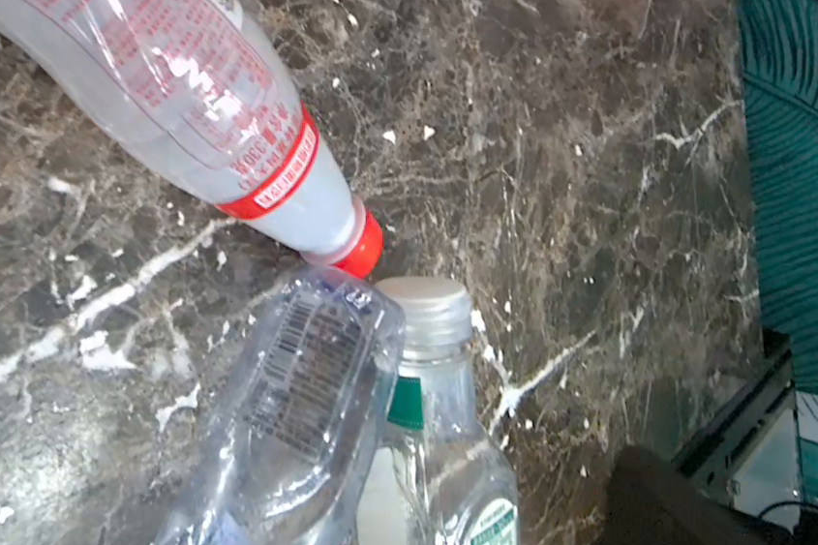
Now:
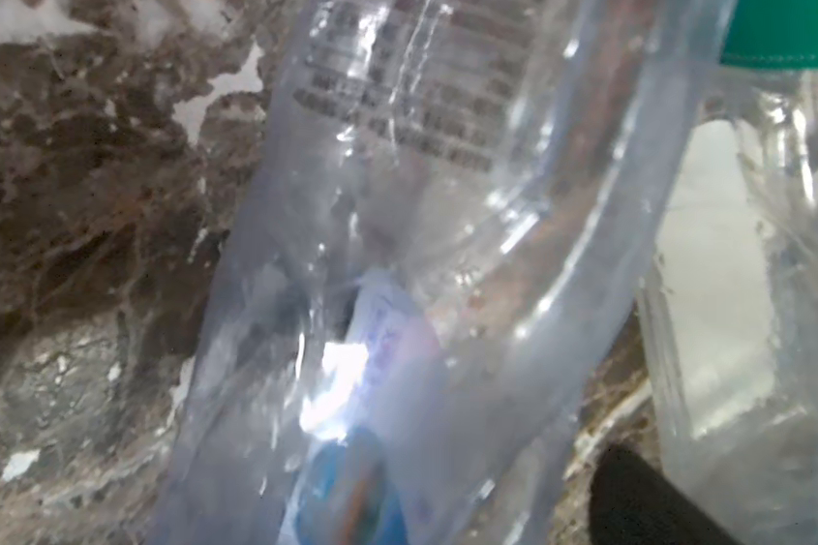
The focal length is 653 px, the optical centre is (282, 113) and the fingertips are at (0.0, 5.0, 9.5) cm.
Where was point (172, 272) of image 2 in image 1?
[135, 505]
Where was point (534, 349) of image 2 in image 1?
[318, 536]
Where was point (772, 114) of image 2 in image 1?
[410, 447]
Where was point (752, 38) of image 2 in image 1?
[399, 411]
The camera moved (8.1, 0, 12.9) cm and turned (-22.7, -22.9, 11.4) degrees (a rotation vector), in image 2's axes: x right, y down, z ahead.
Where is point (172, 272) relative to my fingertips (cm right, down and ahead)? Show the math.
Same point in image 1: (135, 505)
Lens distortion: small
Without the rotation = (135, 505) rotated by (22.7, 22.9, -11.4) degrees = (450, 202)
Shift in x = 450 − 172 = 278 px
Pixels from centre = 450 − 282 = 168 px
Depth = (focal length × move right − pixels from centre × move ahead) / shift = (653 × 8.1 − 168 × 12.9) / 278 = (5289.3 − 2167.2) / 278 = 3122.1 / 278 = 11.2 cm
Right of the camera = (x − centre x) × depth / focal length = (172 − 282) × 11.2 / 653 = -1.9 cm
Down from the camera = (y − centre y) × depth / focal length = (272 − 113) × 11.2 / 653 = 2.7 cm
From the fingertips = (right, down, depth) − fingertips = (-1.9, 2.7, 11.2) − (0.0, 5.0, 9.5) = (-1.9, -2.3, 1.7) cm
Would the fingertips close on that exact spot? no
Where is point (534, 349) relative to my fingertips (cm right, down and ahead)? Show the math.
Same point in image 1: (318, 536)
Lens distortion: small, but non-square pixels can throw off triangulation
Estimated depth ≈ 7.6 cm
Right of the camera = (x − centre x) × depth / focal length = (534 − 282) × 7.6 / 653 = 2.9 cm
Down from the camera = (y − centre y) × depth / focal length = (349 − 113) × 7.6 / 653 = 2.7 cm
From the fingertips = (right, down, depth) − fingertips = (2.9, 2.7, 7.6) − (0.0, 5.0, 9.5) = (2.9, -2.3, -1.9) cm
Would the fingertips close on that exact spot? no
